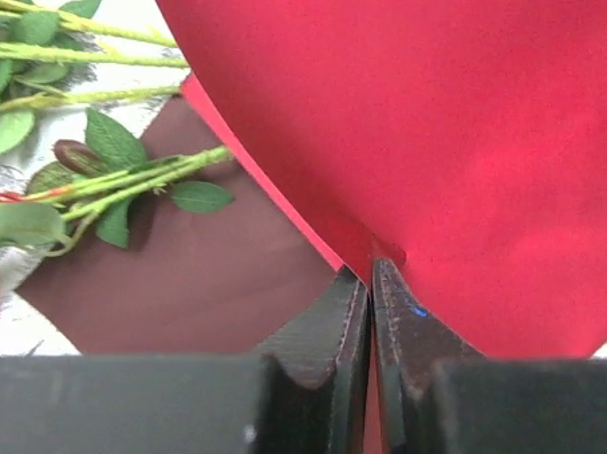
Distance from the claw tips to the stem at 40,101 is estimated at 241 millimetres.
